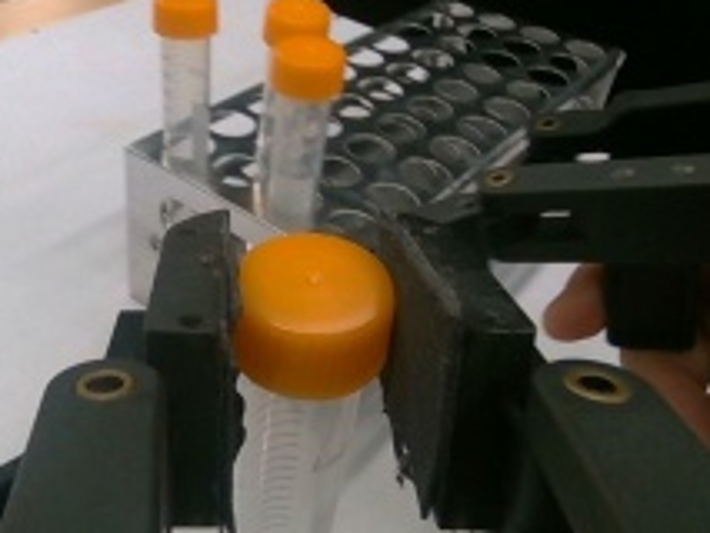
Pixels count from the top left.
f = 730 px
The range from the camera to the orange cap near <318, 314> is 91 mm.
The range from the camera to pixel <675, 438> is 70 mm.
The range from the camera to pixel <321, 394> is 92 mm.
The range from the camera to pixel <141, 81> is 443 mm.
